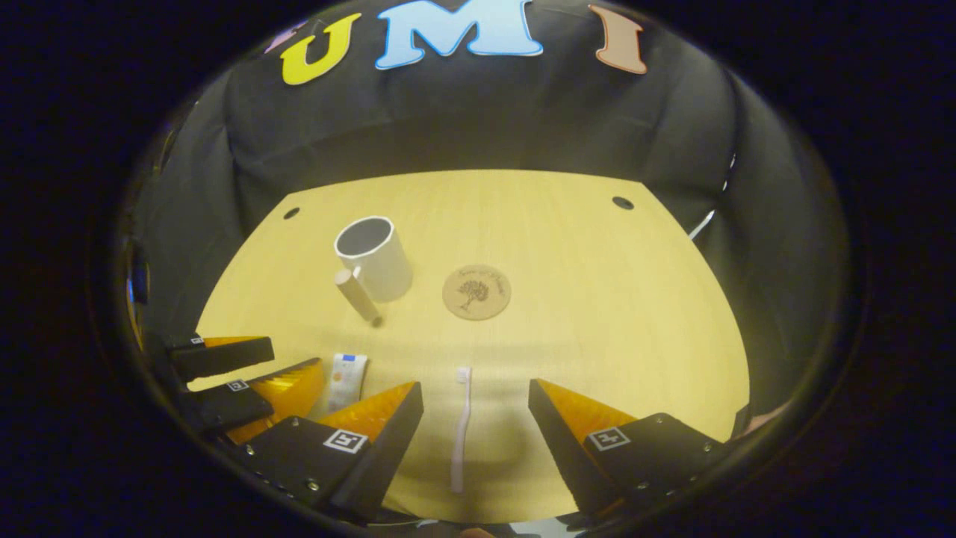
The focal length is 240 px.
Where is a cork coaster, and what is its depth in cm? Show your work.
Position in the image: (476, 292)
Edges: (442, 292), (510, 292)
Size in the image = 510 - 442 = 68 px
Actual size ≈ 9.4 cm
Depth = focal length * actual size / size in the image = 240 * 9.4 / 68 = 33.2 cm
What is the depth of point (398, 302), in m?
0.322
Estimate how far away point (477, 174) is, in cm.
58.2
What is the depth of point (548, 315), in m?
0.303
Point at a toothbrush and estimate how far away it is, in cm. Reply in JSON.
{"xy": [463, 378], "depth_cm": 24.7}
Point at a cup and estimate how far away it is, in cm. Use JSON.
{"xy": [373, 279], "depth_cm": 27.8}
